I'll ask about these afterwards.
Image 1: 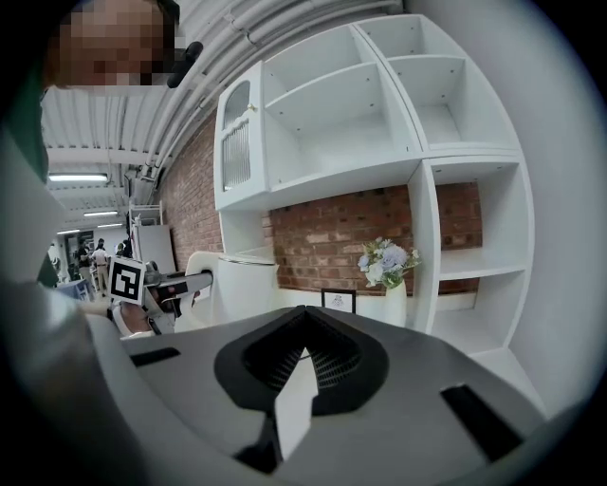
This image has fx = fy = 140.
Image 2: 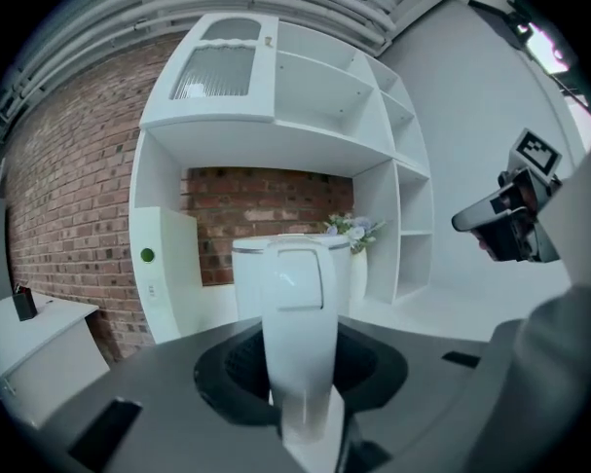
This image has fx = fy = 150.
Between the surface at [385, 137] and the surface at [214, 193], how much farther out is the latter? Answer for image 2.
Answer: about 114 mm
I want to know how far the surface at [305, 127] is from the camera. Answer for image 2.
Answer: about 306 mm
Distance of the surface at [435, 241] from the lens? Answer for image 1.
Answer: about 240 mm
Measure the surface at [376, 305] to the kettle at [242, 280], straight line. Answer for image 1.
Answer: about 516 mm
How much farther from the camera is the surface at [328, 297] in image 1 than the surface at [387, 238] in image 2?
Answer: 134 mm
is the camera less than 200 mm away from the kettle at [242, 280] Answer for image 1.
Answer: no
